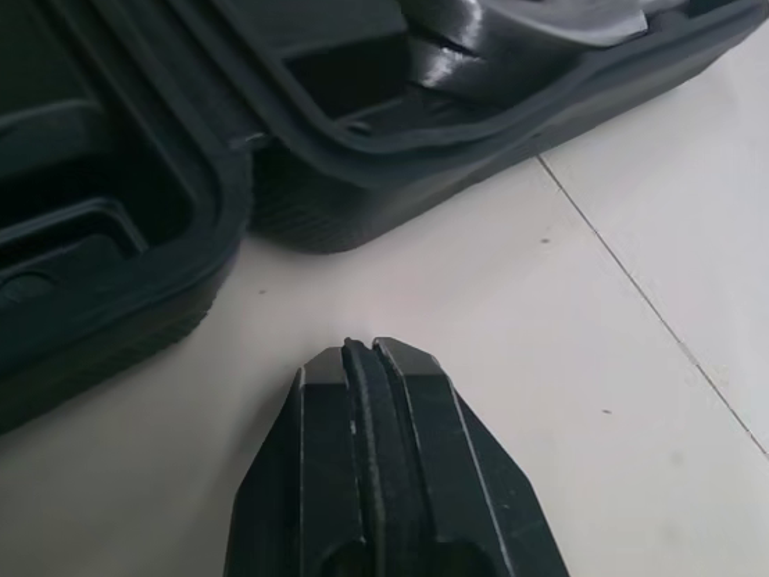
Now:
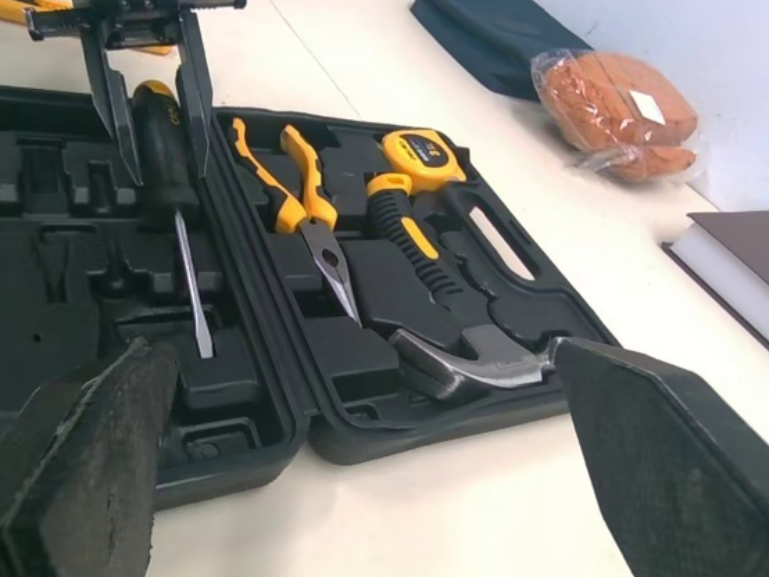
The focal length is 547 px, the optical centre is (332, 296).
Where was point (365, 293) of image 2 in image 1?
out of view
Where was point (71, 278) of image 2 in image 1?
out of view
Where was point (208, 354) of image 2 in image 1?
moved
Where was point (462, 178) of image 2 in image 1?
out of view
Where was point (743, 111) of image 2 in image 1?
out of view
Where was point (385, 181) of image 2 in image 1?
out of view
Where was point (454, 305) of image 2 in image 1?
out of view
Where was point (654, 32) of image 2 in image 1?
out of view
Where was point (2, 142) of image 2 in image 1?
out of view
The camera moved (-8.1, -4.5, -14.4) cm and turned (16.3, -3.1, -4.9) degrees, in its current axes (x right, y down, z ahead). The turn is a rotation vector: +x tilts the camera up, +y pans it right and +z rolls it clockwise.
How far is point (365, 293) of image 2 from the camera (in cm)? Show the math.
In image 1: out of view, so can't triangulate
Estimated depth ≈ 25.9 cm
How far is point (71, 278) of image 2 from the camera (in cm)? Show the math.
In image 1: out of view, so can't triangulate
Estimated depth ≈ 21.7 cm
